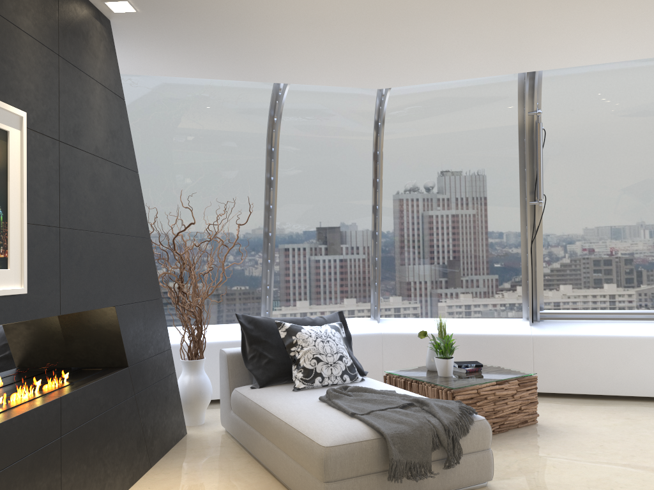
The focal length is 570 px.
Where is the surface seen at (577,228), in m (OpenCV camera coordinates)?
(2.58, -0.17, 5.84)

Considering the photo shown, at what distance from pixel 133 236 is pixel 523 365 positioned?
159 inches

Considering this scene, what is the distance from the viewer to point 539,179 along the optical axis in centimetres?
553

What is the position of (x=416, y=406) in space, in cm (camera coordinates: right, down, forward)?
(56, 102, 355)

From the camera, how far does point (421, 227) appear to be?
628cm

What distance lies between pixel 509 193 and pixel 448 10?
2.91m

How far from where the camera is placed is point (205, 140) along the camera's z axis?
224 inches

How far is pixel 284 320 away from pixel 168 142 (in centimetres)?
225

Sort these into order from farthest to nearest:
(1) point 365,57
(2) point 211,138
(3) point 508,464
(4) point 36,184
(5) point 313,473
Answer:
1. (2) point 211,138
2. (1) point 365,57
3. (3) point 508,464
4. (5) point 313,473
5. (4) point 36,184

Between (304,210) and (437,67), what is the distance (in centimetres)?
230

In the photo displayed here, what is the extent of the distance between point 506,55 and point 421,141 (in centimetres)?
189

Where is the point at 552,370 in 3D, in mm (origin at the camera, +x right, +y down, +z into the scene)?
(2250, 1251, 5644)

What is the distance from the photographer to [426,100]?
579 centimetres

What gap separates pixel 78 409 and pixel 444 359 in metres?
2.88

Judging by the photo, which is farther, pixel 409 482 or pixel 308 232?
pixel 308 232

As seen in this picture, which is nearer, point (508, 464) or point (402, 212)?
point (508, 464)

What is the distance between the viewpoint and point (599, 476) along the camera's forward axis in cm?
359

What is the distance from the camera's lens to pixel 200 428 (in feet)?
16.0

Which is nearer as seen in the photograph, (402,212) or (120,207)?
(120,207)

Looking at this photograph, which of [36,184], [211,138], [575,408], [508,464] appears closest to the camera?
[36,184]

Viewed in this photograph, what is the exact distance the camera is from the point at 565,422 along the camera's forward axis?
4.81 meters

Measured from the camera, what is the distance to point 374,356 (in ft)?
20.1

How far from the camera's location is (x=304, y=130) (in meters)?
5.91
